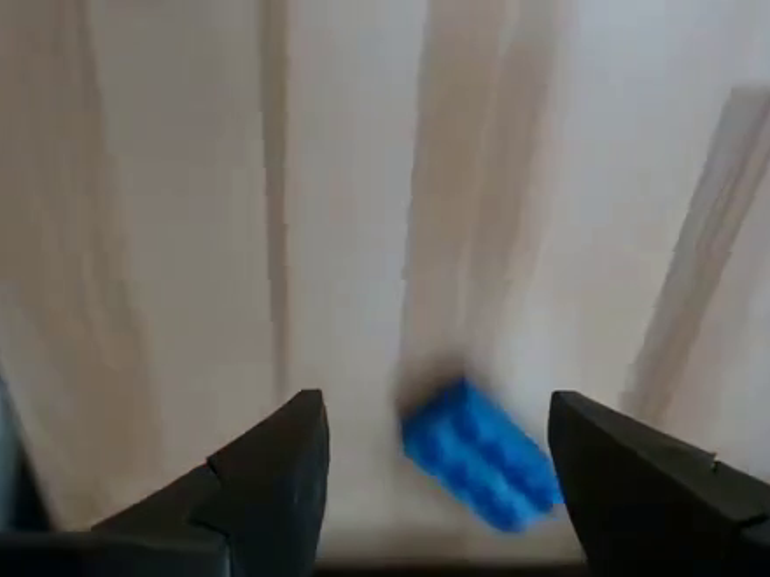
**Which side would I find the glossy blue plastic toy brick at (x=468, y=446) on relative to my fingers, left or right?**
Right

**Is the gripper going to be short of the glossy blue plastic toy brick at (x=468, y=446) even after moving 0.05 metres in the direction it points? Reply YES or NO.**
YES

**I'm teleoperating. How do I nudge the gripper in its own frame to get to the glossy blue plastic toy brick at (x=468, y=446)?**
Right by 0.017 metres, down by 0.067 metres, forward by 0.091 metres

